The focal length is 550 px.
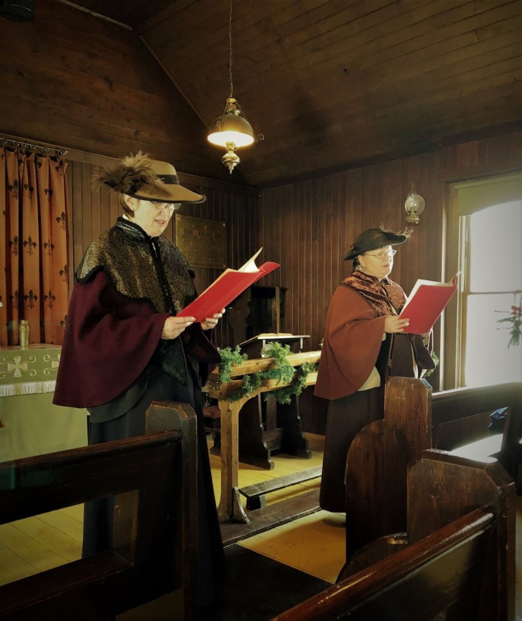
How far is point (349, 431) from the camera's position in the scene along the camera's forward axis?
10.2 feet

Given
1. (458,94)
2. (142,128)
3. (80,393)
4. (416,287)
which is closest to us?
(80,393)

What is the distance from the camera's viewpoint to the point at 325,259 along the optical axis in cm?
525

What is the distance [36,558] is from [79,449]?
197 cm

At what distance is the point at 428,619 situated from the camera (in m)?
0.85

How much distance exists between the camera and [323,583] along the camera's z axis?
97.0 inches

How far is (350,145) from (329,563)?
345 centimetres

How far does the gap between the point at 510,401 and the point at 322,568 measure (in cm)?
119

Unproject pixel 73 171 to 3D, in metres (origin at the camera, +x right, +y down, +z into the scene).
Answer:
(-1.52, -1.12, 4.42)

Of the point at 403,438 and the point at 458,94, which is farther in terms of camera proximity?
the point at 458,94

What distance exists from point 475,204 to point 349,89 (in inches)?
52.8

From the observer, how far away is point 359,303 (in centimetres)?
310

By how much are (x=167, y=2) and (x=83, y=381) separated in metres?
3.54

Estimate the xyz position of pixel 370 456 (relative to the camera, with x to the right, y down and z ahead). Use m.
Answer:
(0.46, 0.62, 2.31)

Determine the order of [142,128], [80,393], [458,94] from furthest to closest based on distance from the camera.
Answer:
[142,128] → [458,94] → [80,393]

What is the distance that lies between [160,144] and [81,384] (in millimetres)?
3467

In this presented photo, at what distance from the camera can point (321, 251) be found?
5281mm

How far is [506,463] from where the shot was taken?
252 cm

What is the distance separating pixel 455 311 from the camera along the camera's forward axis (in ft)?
14.6

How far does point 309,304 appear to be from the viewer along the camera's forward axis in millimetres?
5391

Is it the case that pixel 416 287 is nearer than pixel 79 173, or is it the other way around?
pixel 416 287

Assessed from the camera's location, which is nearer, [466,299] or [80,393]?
[80,393]

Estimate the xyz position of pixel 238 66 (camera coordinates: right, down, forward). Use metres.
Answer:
(-0.19, -2.04, 4.57)
